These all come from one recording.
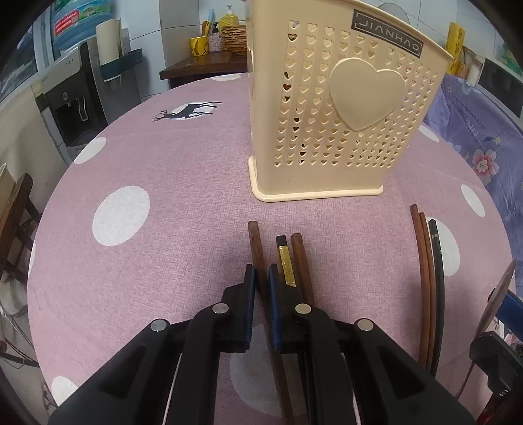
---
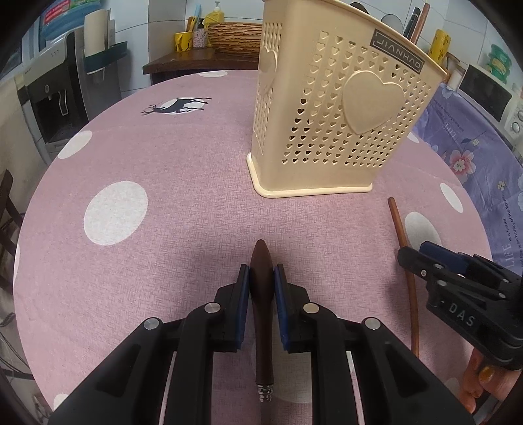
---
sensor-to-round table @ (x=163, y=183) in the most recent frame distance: 164 millimetres.
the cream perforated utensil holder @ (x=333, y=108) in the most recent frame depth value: 105 millimetres.
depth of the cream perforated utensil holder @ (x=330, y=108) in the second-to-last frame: 99 millimetres.
